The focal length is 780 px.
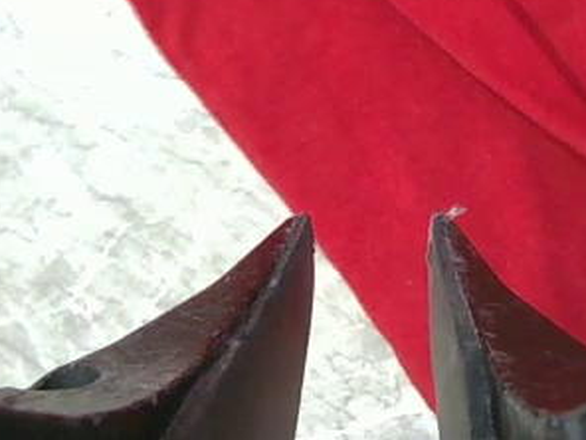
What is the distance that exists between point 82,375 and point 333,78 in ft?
0.53

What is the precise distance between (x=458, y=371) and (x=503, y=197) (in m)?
0.14

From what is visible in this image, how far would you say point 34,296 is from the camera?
0.28 m

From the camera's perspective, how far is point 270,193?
247 mm

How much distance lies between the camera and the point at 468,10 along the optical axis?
0.696ft

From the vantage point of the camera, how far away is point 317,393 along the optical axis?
260 millimetres

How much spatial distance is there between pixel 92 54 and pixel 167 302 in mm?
84

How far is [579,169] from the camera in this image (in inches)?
8.44

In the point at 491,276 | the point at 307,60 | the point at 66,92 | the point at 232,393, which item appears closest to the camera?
the point at 232,393

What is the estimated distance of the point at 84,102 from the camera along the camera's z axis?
0.852 feet

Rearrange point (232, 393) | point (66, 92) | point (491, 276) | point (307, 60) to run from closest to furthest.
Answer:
1. point (232, 393)
2. point (491, 276)
3. point (307, 60)
4. point (66, 92)

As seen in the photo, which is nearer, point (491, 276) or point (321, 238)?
point (491, 276)

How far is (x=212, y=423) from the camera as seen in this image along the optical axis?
0.268 feet

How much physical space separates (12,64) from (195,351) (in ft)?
0.67

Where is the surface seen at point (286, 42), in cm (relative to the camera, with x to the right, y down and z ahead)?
(-0.2, -5.3, 23.0)

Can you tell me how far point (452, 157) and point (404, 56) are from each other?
1.28 inches

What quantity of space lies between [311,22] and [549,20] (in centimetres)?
6.9

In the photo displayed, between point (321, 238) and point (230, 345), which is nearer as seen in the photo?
point (230, 345)

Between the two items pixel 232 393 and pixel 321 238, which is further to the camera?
pixel 321 238

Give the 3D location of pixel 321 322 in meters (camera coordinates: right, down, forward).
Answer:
(0.010, 0.032, 0.253)

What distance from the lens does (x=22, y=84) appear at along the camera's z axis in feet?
0.87

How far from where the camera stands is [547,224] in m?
0.22

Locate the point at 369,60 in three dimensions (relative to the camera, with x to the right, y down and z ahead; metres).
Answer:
(0.022, -0.047, 0.224)
